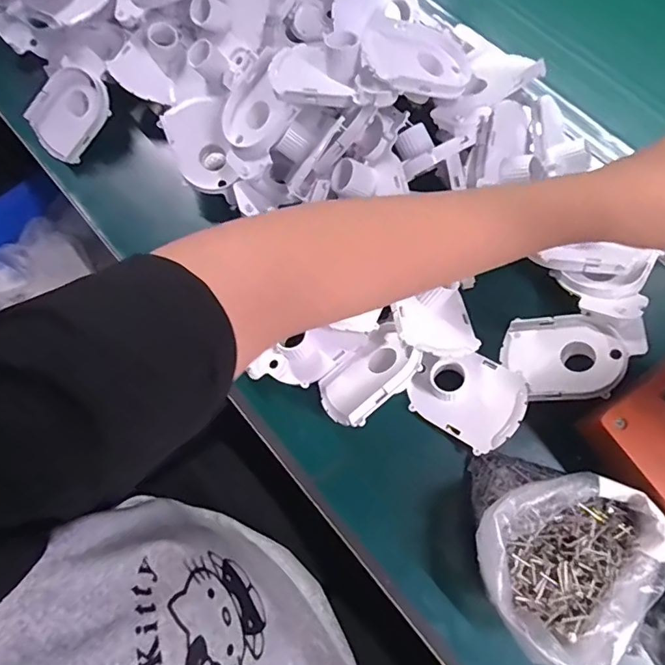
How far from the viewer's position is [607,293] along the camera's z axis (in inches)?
14.32

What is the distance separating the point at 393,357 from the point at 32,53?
0.48m

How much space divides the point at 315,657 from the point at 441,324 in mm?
242

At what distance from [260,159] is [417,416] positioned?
0.24 metres

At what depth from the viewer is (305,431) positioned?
14.96 inches

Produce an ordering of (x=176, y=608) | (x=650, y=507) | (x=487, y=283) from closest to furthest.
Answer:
1. (x=176, y=608)
2. (x=650, y=507)
3. (x=487, y=283)

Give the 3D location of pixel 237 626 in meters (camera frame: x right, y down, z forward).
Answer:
(-0.047, 0.146, 0.251)

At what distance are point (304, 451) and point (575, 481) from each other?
0.19 metres

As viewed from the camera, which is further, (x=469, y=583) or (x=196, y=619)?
(x=469, y=583)

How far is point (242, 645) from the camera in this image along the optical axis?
0.25 meters

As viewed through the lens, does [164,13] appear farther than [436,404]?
Yes

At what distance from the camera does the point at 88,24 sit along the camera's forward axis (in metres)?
0.45

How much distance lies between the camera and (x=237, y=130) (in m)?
0.40

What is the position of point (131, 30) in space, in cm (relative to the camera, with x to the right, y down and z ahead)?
(-18.8, -28.5, 44.9)

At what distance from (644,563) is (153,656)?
283 millimetres

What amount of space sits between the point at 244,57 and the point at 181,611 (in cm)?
42.2

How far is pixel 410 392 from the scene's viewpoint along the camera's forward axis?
1.249 ft

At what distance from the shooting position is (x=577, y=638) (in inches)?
11.67

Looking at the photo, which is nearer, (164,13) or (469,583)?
(469,583)

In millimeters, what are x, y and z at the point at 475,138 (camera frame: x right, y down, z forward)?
(112, -152, 370)

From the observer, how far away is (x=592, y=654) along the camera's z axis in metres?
0.28

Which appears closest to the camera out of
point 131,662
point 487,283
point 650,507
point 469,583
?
point 131,662

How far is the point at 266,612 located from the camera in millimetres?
287
